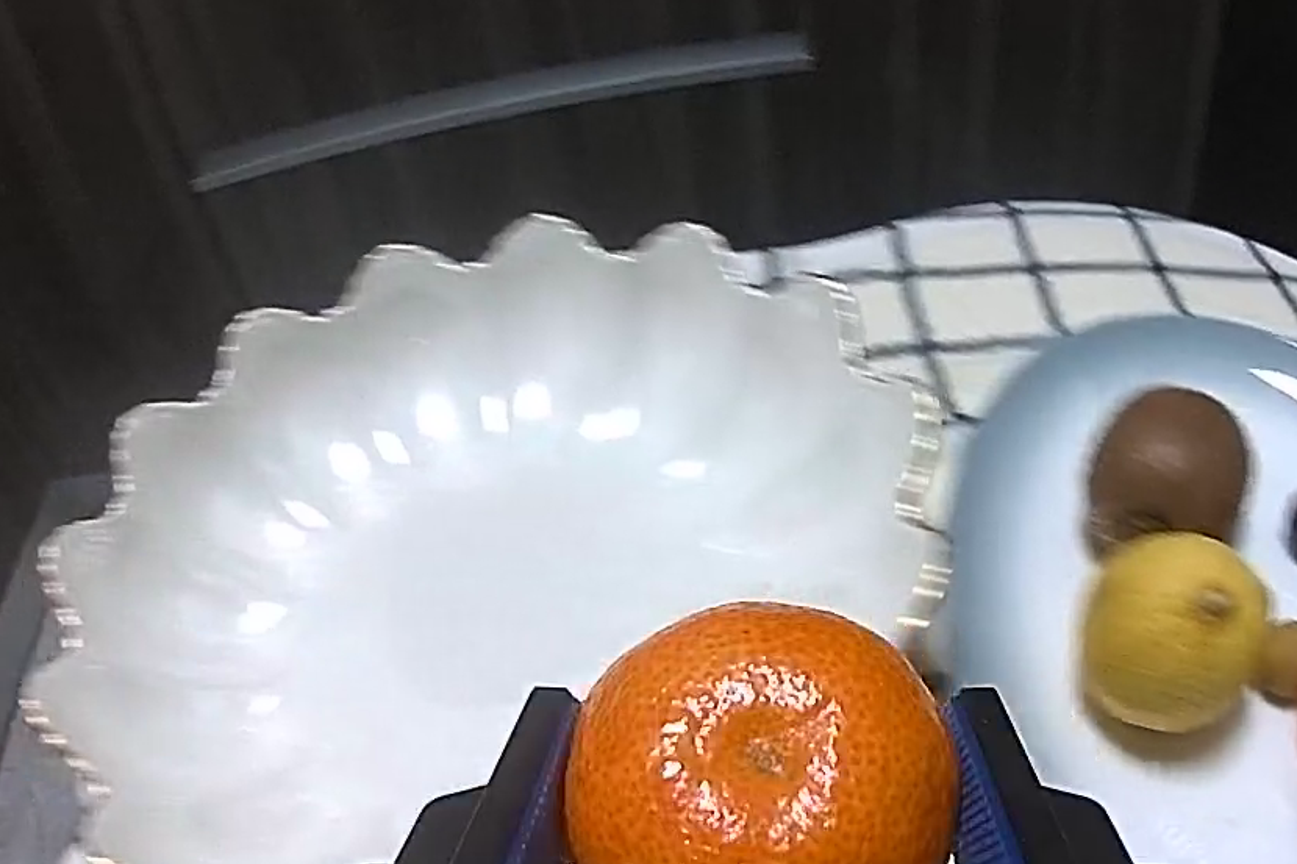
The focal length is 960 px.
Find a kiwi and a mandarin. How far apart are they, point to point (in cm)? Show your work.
Kiwi: at (1172, 463), depth ≈ 28.0 cm
Mandarin: at (761, 791), depth ≈ 9.4 cm
Difference in the image plane ≈ 13.3 cm
Depth difference = 28.0 - 9.4 = 18.6 cm
Total distance = sqrt(difference in the image plane^2 + depth difference^2) = sqrt(13.3^2 + 18.6^2) = 22.9 cm
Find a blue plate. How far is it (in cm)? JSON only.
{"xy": [1268, 828], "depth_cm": 23.9}
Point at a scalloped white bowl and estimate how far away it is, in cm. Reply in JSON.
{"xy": [399, 533], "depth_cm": 34.4}
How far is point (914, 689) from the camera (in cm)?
10.8
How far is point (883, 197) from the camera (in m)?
0.932
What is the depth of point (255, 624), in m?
0.307
